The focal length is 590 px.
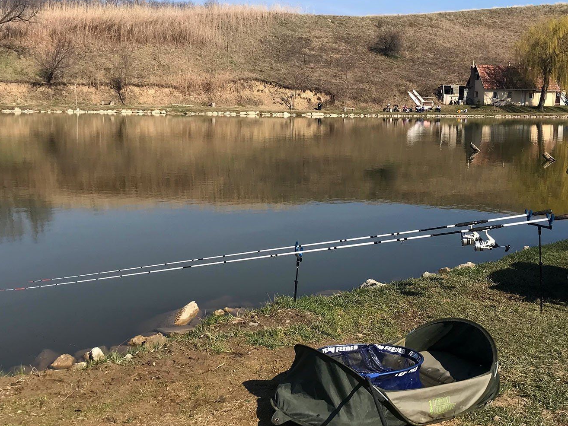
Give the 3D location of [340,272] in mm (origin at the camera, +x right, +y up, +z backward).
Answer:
(1089, -1149, -11284)

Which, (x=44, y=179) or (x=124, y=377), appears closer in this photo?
(x=124, y=377)

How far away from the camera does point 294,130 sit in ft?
145

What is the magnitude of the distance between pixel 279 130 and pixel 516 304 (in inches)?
1437

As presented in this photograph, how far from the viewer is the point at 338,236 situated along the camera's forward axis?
1400 centimetres

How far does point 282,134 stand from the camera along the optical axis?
40.6m

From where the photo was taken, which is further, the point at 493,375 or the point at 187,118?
the point at 187,118

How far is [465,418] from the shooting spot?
195 inches

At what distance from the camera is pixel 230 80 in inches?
2751

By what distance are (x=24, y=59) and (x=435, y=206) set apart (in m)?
64.0

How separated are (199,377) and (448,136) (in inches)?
1481

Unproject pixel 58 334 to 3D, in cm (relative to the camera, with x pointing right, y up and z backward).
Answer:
(-316, -171, -852)

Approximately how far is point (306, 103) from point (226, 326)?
64.2 m

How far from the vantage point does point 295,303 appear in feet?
27.2

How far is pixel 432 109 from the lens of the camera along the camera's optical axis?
68.0 meters

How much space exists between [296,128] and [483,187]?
26.3 meters

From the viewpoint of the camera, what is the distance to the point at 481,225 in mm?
14986

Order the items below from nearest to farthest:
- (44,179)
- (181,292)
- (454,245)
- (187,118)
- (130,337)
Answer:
1. (130,337)
2. (181,292)
3. (454,245)
4. (44,179)
5. (187,118)

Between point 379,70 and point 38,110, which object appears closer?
point 38,110

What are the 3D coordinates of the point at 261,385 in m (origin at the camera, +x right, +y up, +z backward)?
(-0.21, -1.67, -5.73)

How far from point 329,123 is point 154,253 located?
1614 inches

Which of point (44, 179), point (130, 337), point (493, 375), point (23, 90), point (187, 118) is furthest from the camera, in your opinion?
point (23, 90)

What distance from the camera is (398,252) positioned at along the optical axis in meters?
12.6
